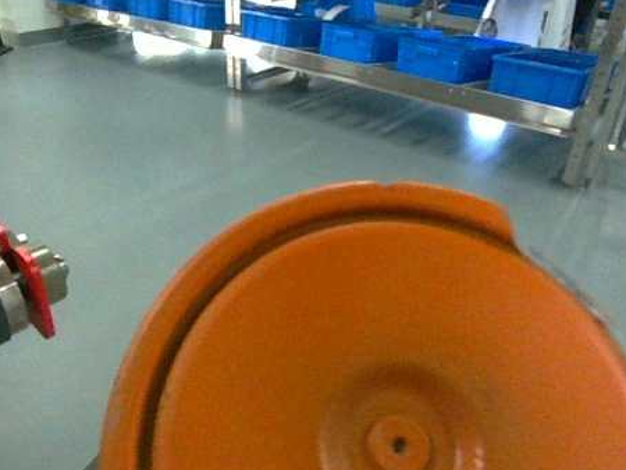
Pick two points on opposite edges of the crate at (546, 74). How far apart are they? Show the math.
Physical span ≈ 36.3 cm
Opposite edges: (495, 64), (589, 83)
Apparent span = √((589 − 495)² + (83 − 64)²) = 96 px
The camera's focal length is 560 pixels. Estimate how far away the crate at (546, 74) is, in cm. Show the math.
Depth = focal length × physical span / apparent span = 560 × 36.3 / 96 = 211.8 cm
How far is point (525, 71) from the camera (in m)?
2.248
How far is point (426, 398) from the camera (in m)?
0.084
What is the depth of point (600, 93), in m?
2.189
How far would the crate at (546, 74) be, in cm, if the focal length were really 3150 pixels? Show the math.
Depth = focal length × physical span / apparent span = 3150 × 36.3 / 96 = 1191.1 cm
